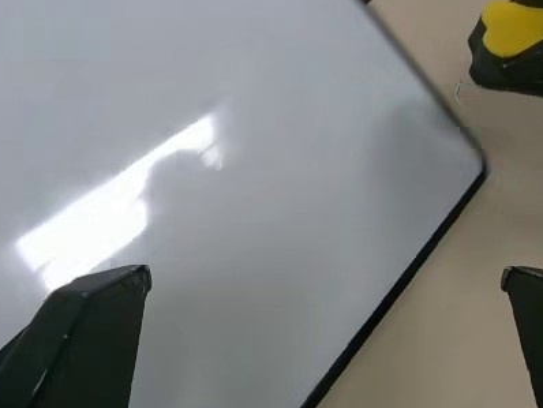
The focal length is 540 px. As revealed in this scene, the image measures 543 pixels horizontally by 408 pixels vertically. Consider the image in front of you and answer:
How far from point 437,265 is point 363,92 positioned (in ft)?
0.285

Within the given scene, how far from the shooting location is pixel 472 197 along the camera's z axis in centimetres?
26.3

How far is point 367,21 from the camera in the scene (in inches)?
10.75

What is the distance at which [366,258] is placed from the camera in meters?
0.220

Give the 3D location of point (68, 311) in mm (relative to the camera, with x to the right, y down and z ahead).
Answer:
(-27, 14, 71)

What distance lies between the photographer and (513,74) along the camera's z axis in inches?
8.23

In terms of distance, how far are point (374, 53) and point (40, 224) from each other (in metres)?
0.176

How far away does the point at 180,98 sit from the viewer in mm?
207

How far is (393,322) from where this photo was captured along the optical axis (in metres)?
0.215

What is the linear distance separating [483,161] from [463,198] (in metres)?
0.031

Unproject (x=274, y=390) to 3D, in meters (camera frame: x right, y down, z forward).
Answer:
(0.001, 0.064, 0.182)

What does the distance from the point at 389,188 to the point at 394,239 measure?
0.024 m

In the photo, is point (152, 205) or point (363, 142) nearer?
point (152, 205)

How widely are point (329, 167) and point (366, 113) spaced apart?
0.127 feet

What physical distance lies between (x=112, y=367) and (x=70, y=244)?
98mm

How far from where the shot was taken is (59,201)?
17.3cm

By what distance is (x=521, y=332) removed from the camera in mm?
97

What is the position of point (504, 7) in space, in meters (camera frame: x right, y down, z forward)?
(0.095, -0.080, 0.220)

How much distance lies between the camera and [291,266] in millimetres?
203
